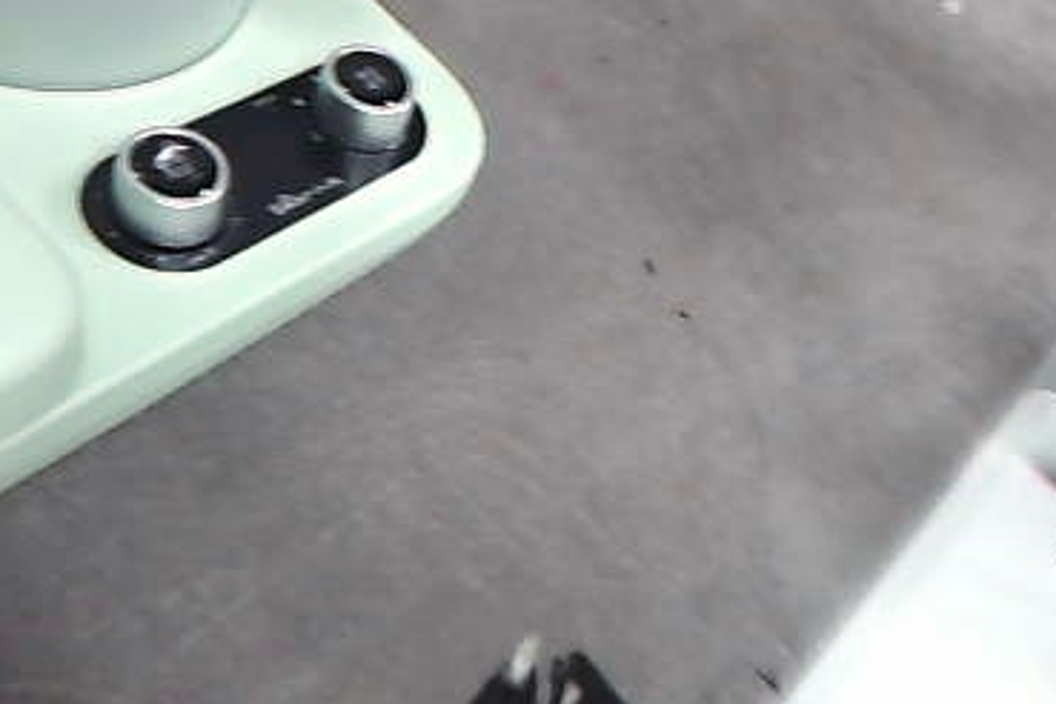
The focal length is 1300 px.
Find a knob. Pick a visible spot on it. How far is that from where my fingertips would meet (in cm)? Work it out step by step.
Where the fingertips would meet: at (555, 699), depth ≈ 12.3 cm
Knob: at (362, 93), depth ≈ 44.7 cm
Forward = object depth - fingertip depth = 44.7 - 12.3 = 32.4 cm
Right of the fingertips ≈ -6.4 cm
Down from the fingertips ≈ -13.1 cm
Total distance = √(forward² + right² + down²) = √(32.4² + (-6.4)² + (-13.1)²) = 35.5 cm
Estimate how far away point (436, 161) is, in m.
0.461
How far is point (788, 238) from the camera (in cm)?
59.2
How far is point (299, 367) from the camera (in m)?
0.459
